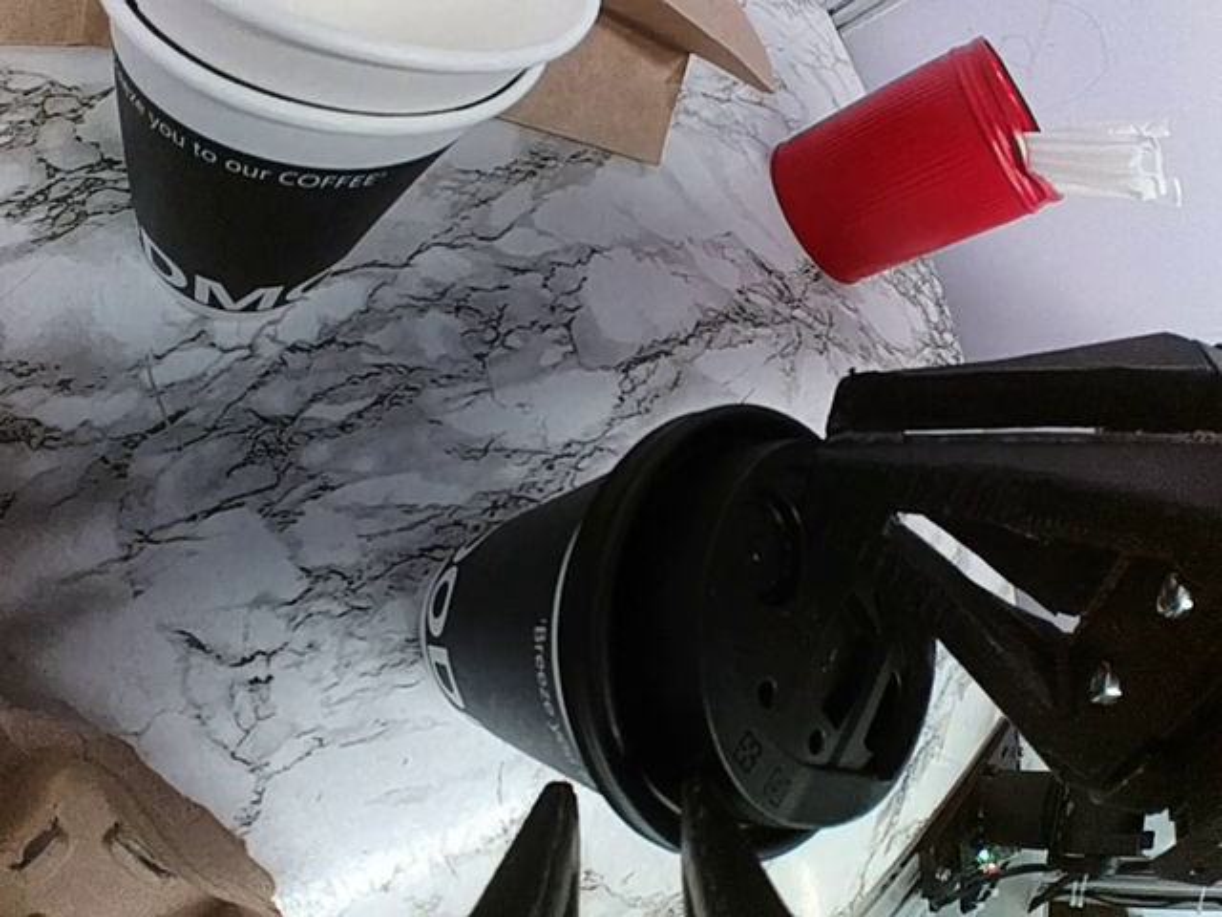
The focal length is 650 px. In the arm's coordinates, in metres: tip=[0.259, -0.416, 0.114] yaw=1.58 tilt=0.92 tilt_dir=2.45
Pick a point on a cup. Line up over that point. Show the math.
Cup: at (256, 186)
Spot straight below the gripper: (629, 806)
Error right in the image ≈ -0.064 m
Error up in the image ≈ 0.102 m
Image right, in the arm's axes = (cos(yaw), sin(yaw)) = (cos(1.58), sin(1.58)) = (-0.009, 1.000)
Image up, in the arm's axes = (-sin(yaw), cos(yaw)) = (-1.000, -0.009)
Move = error right * image right + error up * image up = -0.064 * (-0.009, 1.000) + 0.102 * (-1.000, -0.009) = (-0.101, -0.065) m
Target = tip + move = (0.259, -0.416) + (-0.101, -0.065) = (0.158, -0.481) m
Length of the move = sqrt((-0.101)^2 + (-0.065)^2) = 0.120 m
Lined up before moving (within 0.02 m)? 0.120 >= 0.02, so no
